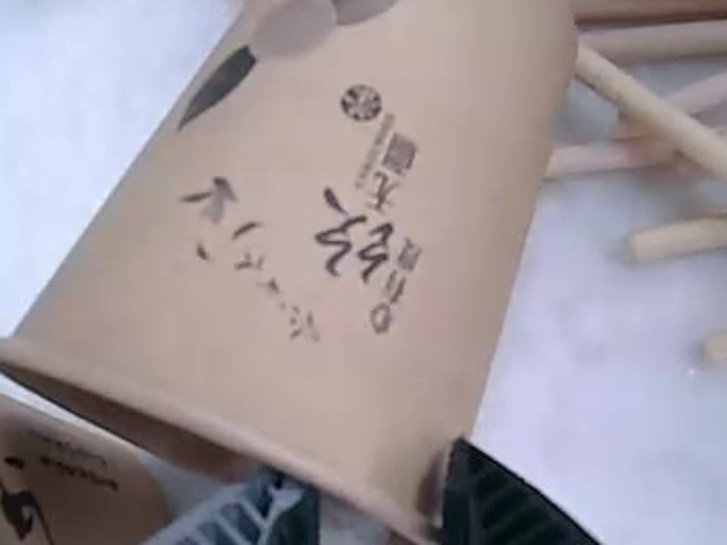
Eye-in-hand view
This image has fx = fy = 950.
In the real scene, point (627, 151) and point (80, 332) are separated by 0.093 metres, point to point.
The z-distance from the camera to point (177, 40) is 0.195 metres.
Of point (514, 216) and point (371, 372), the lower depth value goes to point (371, 372).
